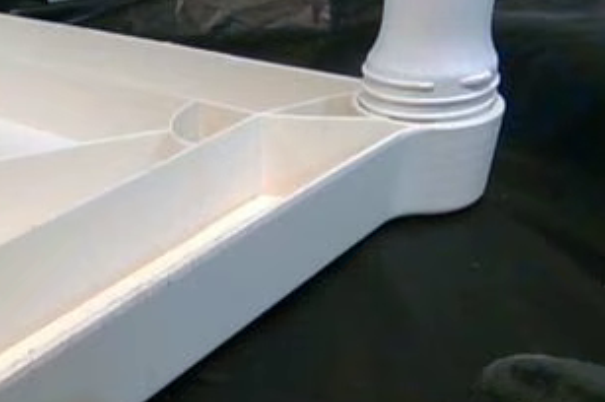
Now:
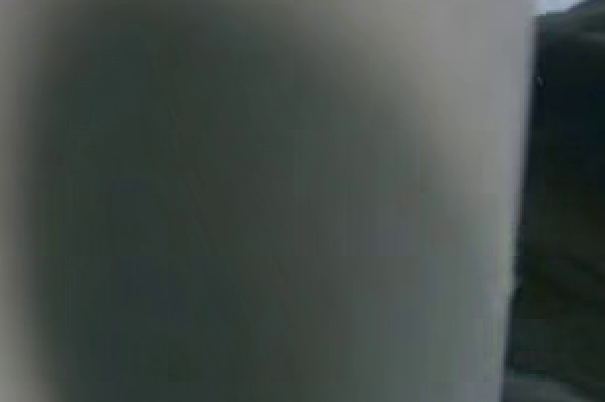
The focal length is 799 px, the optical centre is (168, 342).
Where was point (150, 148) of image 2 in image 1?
out of view
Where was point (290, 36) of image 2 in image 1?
out of view
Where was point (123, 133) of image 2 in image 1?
out of view
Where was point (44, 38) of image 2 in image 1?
out of view
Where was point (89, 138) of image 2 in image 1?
out of view
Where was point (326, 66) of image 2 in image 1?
out of view
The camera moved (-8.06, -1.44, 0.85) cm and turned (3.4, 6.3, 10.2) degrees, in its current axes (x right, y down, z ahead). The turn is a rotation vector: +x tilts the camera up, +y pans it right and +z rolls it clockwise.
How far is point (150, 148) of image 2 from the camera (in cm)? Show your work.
Match in image 1: out of view, so can't triangulate
Depth by eye ≈ 4.5 cm
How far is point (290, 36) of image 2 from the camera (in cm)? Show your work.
Match in image 1: out of view, so can't triangulate
Depth by eye ≈ 4.3 cm
